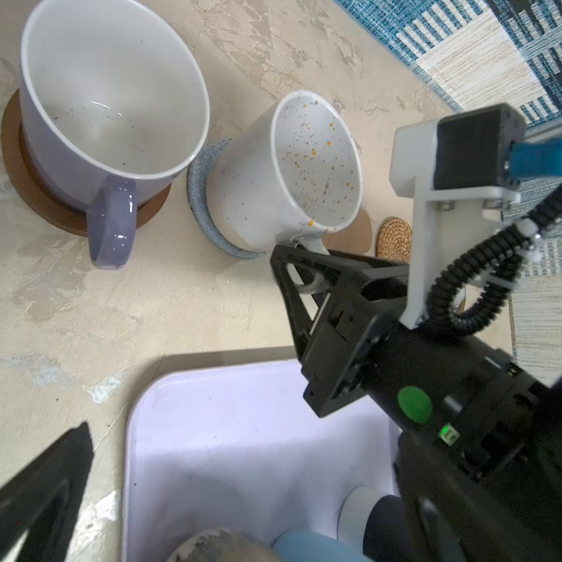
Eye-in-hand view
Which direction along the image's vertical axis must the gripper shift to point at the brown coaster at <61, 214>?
Up
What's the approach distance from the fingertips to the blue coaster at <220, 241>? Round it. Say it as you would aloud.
Nineteen centimetres
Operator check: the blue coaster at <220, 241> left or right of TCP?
Left
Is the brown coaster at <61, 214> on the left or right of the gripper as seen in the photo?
Left
